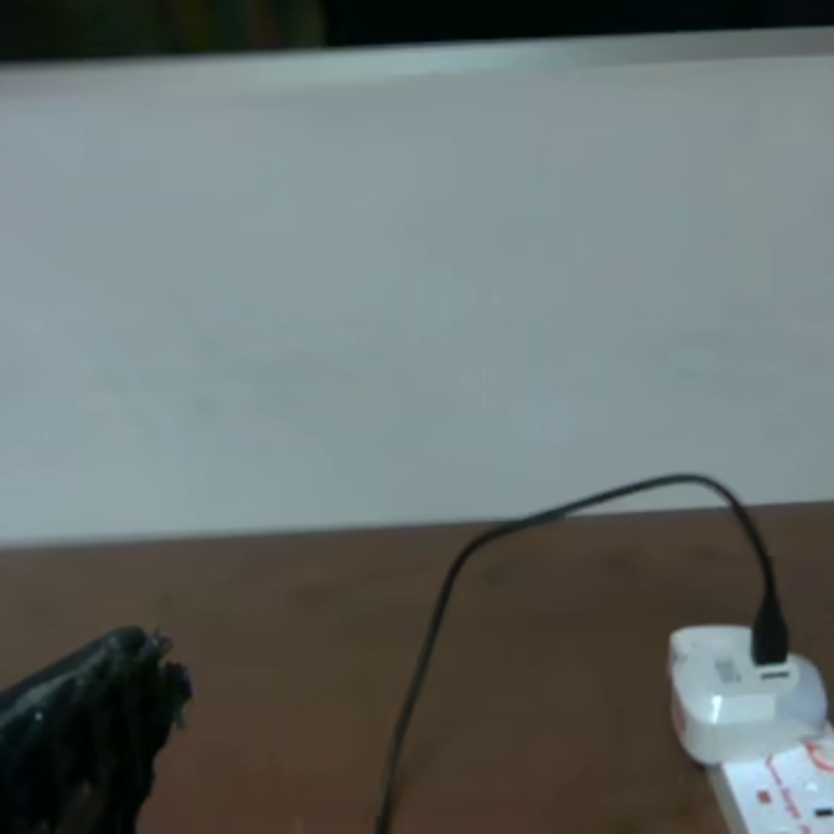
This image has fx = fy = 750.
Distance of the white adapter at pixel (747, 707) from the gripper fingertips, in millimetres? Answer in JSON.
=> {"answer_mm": 281}
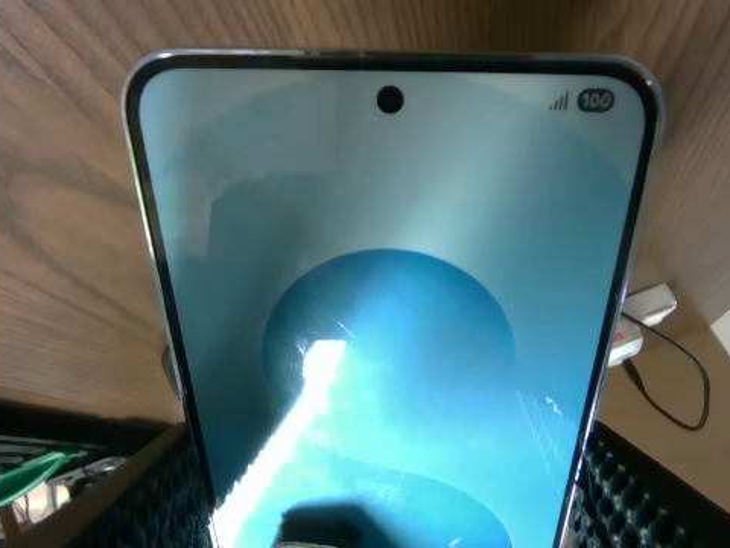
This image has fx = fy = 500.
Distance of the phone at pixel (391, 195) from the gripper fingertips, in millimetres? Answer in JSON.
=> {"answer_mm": 52}
